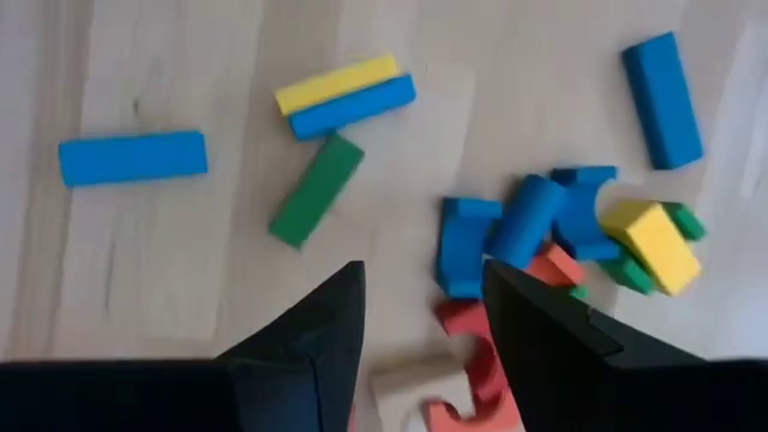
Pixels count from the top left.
(1) What's the as-the-crow-flies distance from the green block at (305, 208) to the red arch block at (462, 318)?
(a) 5.8 centimeters (b) 11.9 centimeters (c) 24.4 centimeters (d) 50.0 centimeters
Solution: b
(2) Tell me if the green block at (305, 208) is wider than 1 centimeter.
(a) Yes (b) No
Solution: a
(3) What is the true length of the green block at (305, 208), not its size in pixels?
(a) 4.6 centimeters (b) 7.3 centimeters (c) 11.5 centimeters (d) 18.0 centimeters
Solution: b
(4) From the camera, how far is the red arch block at (462, 318)?
(a) 17.1 centimeters (b) 24.4 centimeters (c) 12.0 centimeters
Solution: b
